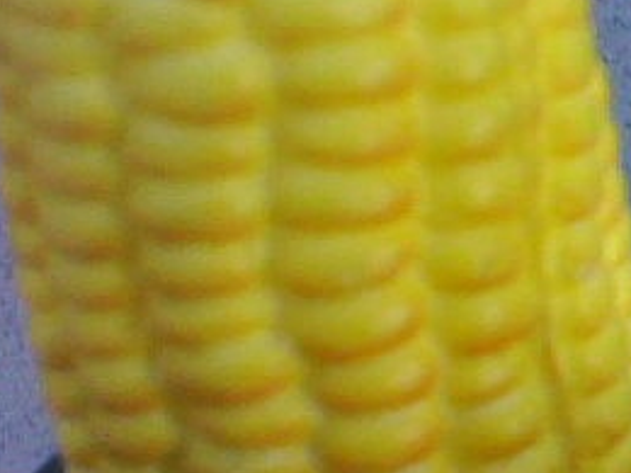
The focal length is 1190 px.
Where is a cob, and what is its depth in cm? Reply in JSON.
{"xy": [304, 122], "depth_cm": 7.7}
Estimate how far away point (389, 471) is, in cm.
8.3
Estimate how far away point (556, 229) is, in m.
0.086
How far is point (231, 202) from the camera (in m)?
0.078
